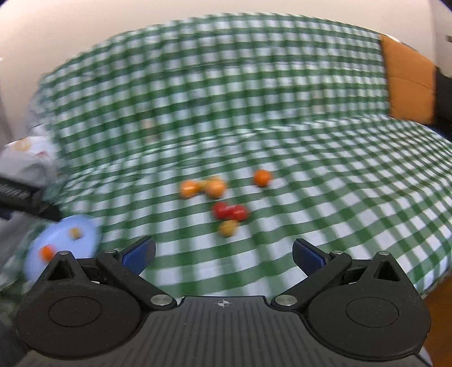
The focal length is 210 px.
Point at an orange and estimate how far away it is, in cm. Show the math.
Position in the image: (262, 176)
Endpoints: (258, 185), (265, 170)
Size in the image = √((265 - 258)² + (185 - 170)²) = 17 px
Real size ≈ 3.6 cm
Distance from the camera = focal length · real size / size in the image = 210 · 3.6 / 17 = 44.5 cm
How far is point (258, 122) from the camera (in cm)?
67.8
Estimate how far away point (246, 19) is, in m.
0.538
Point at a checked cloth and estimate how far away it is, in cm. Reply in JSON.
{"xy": [229, 96], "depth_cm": 63.2}
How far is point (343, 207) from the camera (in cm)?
35.0
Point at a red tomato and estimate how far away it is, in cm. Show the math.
Position in the image: (239, 213)
Endpoints: (232, 209), (247, 217)
Size in the image = √((247 - 232)² + (217 - 209)²) = 17 px
Real size ≈ 3.0 cm
Distance from the camera = focal length · real size / size in the image = 210 · 3.0 / 17 = 37.1 cm
